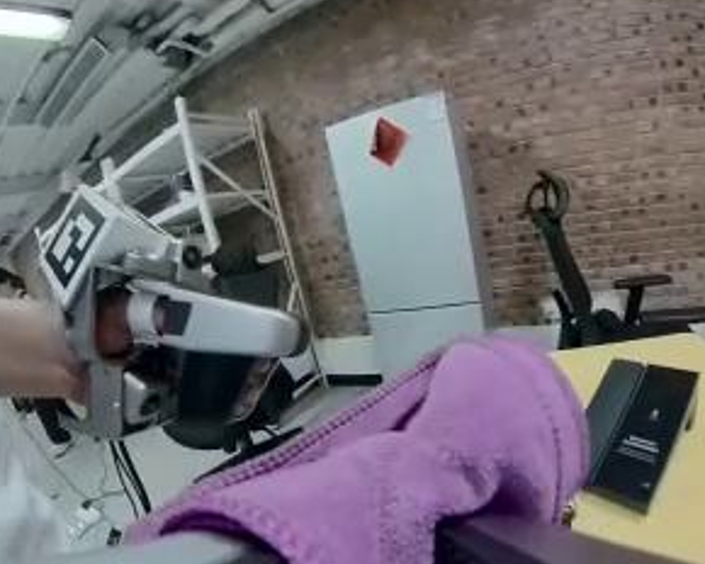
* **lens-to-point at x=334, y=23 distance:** 6 feet
